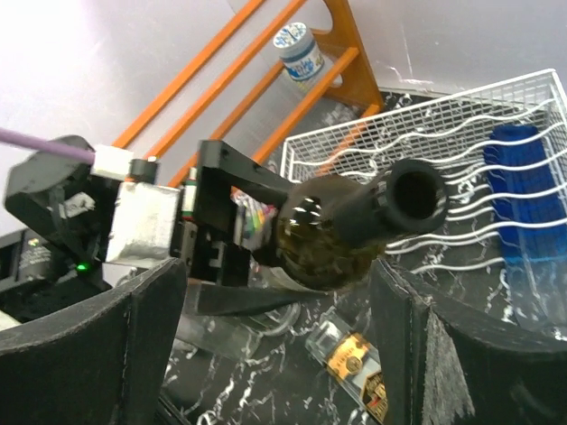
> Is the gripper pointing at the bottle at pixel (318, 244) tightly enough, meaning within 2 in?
nope
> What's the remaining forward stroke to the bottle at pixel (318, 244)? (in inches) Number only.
2.2
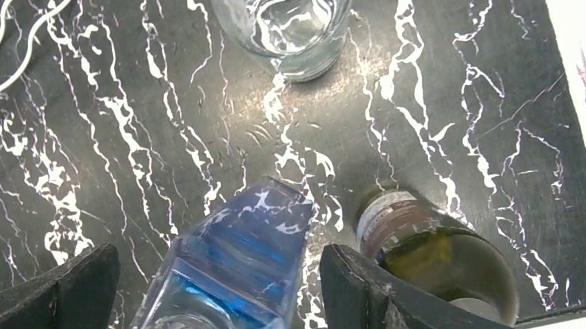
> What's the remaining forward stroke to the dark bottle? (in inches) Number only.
1.9
